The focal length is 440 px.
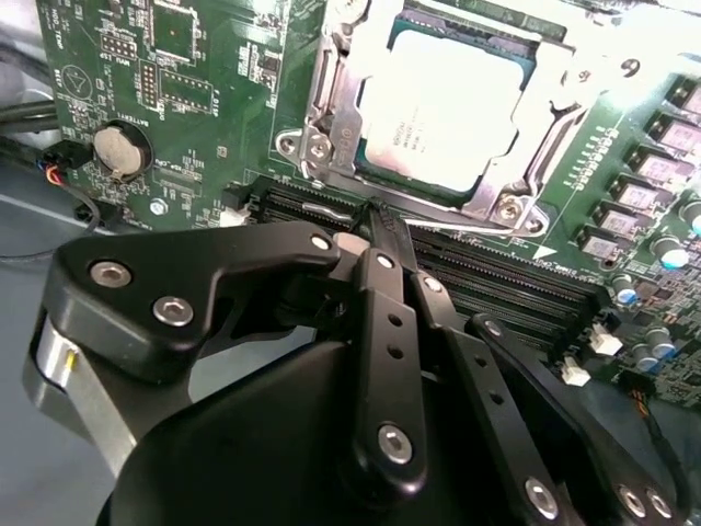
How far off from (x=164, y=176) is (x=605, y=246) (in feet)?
0.562

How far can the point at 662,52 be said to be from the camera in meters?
0.120

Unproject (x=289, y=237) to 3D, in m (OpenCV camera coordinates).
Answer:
(-0.015, -0.006, 0.110)

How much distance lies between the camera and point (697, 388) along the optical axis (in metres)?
0.186

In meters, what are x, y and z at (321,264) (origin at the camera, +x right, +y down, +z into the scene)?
(-0.007, 0.001, 0.109)

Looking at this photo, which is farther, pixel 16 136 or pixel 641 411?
pixel 16 136

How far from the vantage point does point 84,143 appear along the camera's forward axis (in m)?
0.180

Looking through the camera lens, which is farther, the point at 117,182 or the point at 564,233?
the point at 117,182

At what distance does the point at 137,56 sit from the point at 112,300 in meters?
0.121

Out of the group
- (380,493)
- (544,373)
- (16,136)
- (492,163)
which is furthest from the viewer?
(16,136)

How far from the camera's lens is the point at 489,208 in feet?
0.496

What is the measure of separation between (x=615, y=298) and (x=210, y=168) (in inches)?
6.57

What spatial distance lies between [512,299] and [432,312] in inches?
3.07

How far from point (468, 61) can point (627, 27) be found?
43 millimetres

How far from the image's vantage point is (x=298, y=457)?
6.5cm

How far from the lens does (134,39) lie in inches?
5.90

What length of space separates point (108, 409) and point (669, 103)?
6.32 inches

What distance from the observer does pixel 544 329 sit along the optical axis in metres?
0.180

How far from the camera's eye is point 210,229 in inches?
3.81

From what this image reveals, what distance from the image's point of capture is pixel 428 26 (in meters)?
0.123

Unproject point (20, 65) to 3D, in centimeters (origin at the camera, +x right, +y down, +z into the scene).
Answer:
(-13.9, -8.2, 18.1)

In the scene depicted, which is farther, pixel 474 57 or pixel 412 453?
pixel 474 57

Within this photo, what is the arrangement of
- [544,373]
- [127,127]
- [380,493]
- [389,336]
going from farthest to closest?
[127,127] → [544,373] → [389,336] → [380,493]
